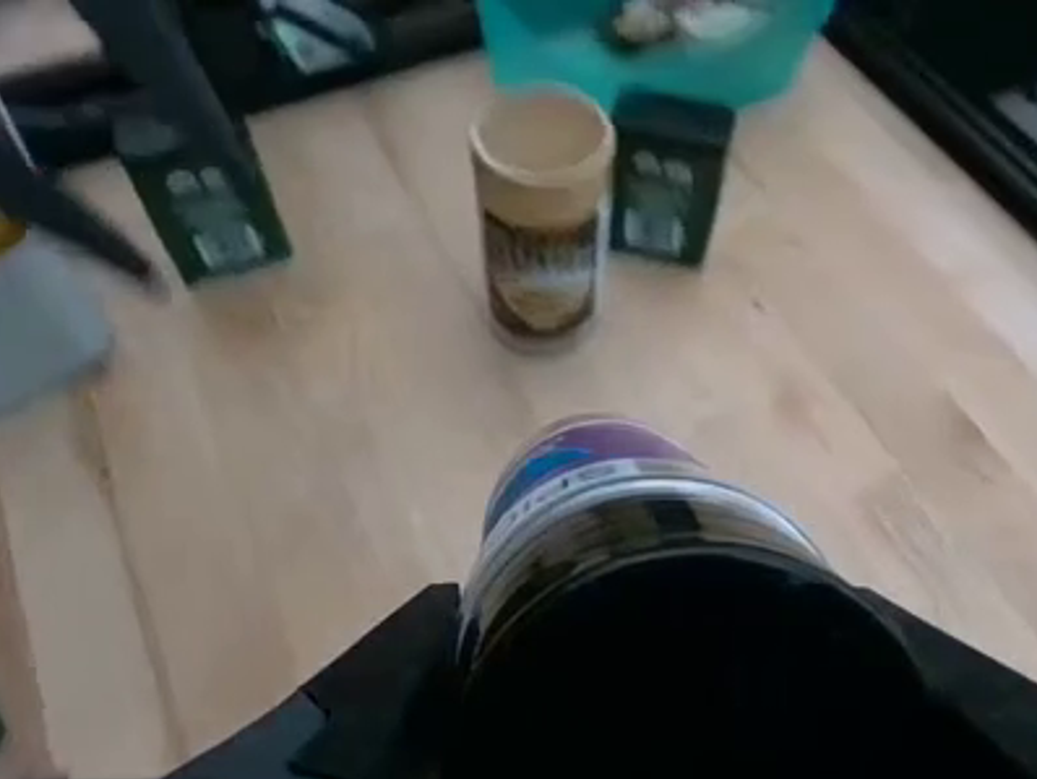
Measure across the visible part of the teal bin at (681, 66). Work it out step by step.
Actual span ≈ 18.6 cm
Opposite edges: (488, 54), (803, 54)
Apparent span = 803 - 488 = 315 px
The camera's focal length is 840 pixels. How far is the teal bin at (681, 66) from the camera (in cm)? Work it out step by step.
Depth = focal length * actual span / apparent span = 840 * 18.6 / 315 = 49.6 cm
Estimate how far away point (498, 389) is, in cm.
40.7
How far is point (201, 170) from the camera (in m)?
0.384
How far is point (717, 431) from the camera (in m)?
0.397
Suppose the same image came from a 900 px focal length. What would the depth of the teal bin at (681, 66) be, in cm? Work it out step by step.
Depth = focal length * actual span / apparent span = 900 * 18.6 / 315 = 53.1 cm
